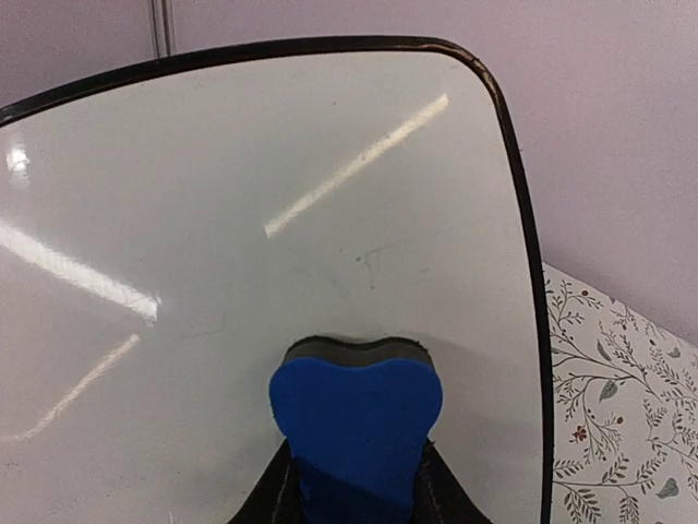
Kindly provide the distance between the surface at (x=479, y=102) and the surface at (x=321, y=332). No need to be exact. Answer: Roughly 9 centimetres
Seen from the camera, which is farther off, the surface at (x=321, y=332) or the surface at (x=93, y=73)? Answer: The surface at (x=93, y=73)
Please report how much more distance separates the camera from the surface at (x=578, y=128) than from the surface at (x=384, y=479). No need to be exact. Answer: Roughly 22 centimetres
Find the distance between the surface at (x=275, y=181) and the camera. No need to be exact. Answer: Roughly 9 centimetres
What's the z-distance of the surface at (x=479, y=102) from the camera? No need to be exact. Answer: Roughly 11 centimetres
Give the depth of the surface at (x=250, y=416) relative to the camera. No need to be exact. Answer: Roughly 9 centimetres
